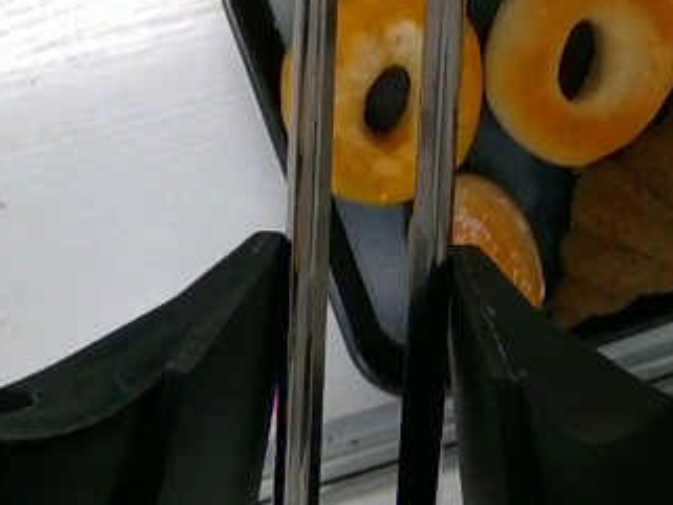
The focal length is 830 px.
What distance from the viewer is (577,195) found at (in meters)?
0.363

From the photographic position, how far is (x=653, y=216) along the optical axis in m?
0.339

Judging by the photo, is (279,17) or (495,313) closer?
(495,313)

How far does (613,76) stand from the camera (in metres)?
0.336

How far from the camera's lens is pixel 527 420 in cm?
7.1

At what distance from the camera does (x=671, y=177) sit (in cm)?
34.3

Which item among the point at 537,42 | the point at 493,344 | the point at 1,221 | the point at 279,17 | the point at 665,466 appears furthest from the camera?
the point at 1,221

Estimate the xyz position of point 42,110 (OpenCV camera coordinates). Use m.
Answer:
(-0.130, -0.064, 0.371)

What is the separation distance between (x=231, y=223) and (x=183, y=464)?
0.306m

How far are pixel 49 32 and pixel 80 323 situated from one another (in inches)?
5.39

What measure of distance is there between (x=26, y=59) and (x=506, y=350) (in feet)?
1.071

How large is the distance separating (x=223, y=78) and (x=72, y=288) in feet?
0.403

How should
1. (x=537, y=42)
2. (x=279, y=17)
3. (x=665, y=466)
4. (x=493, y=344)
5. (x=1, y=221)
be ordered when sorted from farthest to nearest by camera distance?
1. (x=1, y=221)
2. (x=279, y=17)
3. (x=537, y=42)
4. (x=493, y=344)
5. (x=665, y=466)

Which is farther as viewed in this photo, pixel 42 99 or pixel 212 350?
pixel 42 99

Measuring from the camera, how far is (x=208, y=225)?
1.280 ft

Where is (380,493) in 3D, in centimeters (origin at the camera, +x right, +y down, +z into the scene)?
(2.3, 12.2, 43.4)

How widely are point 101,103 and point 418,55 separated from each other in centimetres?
14.4

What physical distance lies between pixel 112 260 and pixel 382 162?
0.456 feet

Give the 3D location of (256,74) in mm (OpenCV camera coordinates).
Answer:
(-33, -75, 343)

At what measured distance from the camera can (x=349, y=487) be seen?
0.432 meters

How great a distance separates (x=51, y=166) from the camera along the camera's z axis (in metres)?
0.379

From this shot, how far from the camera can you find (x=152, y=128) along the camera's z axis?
374 millimetres

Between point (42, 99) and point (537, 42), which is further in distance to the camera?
point (42, 99)
